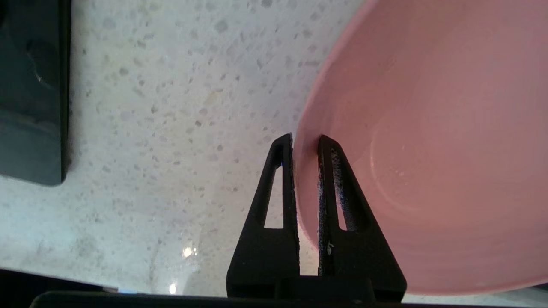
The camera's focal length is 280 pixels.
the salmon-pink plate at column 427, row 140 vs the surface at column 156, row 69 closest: the surface at column 156, row 69
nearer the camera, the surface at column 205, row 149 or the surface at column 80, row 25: the surface at column 80, row 25
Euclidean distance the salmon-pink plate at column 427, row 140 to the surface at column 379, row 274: 0.10 metres
